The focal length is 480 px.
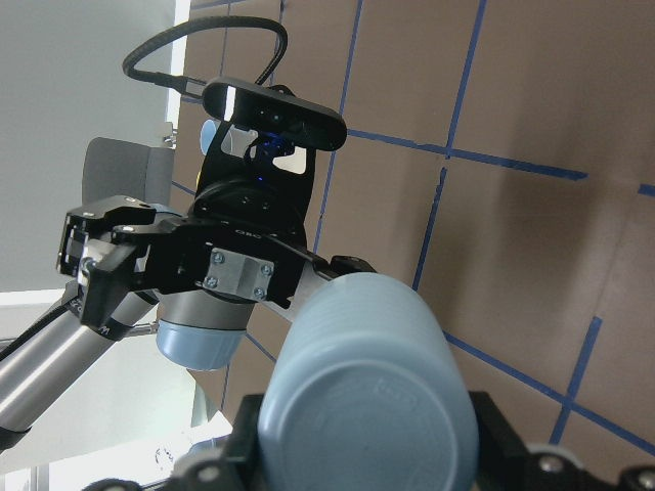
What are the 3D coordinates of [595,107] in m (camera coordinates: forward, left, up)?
(0.495, -0.277, 0.144)

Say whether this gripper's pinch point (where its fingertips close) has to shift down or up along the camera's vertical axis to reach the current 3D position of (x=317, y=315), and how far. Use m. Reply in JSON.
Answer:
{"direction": "up", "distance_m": 0.036}

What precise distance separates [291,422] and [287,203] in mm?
182

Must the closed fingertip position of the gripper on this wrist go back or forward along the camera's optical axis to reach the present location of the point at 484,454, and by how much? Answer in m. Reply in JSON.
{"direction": "back", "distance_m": 0.031}

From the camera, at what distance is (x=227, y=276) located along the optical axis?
23.6 cm

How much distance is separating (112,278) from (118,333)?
0.315 meters

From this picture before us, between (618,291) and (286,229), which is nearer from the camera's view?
(286,229)

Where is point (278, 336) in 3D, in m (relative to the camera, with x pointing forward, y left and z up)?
(0.967, 0.103, -0.184)

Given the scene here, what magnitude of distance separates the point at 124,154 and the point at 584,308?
190.7 centimetres

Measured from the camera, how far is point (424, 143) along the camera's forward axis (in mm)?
674

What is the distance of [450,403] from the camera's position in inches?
4.77

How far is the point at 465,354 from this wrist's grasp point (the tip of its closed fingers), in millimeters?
501

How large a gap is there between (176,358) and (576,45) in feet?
1.680

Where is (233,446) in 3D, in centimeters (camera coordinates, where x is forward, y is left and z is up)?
(12.2, 2.5, -5.2)

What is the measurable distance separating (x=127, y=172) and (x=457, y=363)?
5.717 feet

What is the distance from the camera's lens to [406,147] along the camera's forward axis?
698 mm

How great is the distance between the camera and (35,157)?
2.100 m

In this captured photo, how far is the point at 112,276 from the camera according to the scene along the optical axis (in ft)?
0.659

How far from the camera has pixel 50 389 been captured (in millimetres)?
470

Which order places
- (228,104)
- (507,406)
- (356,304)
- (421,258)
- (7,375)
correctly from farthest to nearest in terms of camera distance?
(421,258) → (507,406) → (7,375) → (228,104) → (356,304)

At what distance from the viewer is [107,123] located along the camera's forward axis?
7.261ft

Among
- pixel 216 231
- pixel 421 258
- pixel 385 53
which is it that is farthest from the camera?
pixel 385 53

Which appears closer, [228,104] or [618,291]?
[228,104]

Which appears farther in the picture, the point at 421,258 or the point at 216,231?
the point at 421,258

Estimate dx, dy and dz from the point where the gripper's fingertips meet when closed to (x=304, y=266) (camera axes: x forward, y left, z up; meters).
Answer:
(0.088, 0.025, 0.047)

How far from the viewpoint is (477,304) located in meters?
0.610

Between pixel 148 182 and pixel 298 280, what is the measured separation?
6.317 ft
